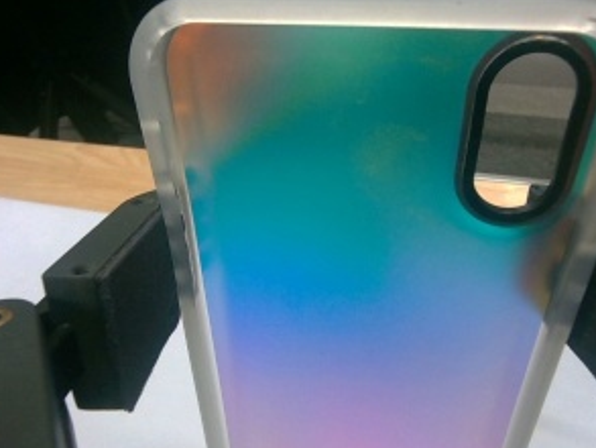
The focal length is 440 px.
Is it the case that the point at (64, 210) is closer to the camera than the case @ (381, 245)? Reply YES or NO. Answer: NO
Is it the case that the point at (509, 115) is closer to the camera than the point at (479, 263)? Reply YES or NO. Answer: NO
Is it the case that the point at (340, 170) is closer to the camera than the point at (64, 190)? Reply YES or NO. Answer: YES
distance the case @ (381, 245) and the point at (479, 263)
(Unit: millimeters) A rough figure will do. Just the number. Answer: 19
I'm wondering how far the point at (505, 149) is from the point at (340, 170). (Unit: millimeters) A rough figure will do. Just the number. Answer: 1390
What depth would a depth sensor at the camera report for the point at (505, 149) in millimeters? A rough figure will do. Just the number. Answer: 1300
